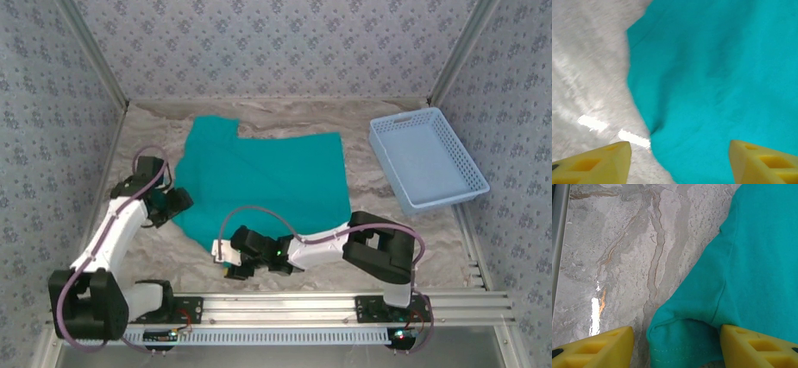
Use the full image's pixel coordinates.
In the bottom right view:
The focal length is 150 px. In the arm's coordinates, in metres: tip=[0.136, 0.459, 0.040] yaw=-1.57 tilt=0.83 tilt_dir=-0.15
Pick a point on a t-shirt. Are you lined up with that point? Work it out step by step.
T-shirt: at (756, 260)
Going straight down, the gripper lands at: (674, 333)
Error right in the image ≈ 0.066 m
Error up in the image ≈ 0.053 m
Image right, in the arm's axes = (cos(yaw), sin(yaw)) = (cos(-1.57), sin(-1.57)) = (0.001, -1.000)
Image up, in the arm's axes = (-sin(yaw), cos(yaw)) = (1.000, 0.001)
Move = error right × image right + error up × image up = 0.066 × (0.001, -1.000) + 0.053 × (1.000, 0.001) = (0.053, -0.066) m
Goal = tip + move = (0.136, 0.459) + (0.053, -0.066) = (0.189, 0.393) m
Distance to move = √(0.053² + (-0.066)²) = 0.085 m
Lined up (within 0.02 m)? 0.085 ≥ 0.02, so no
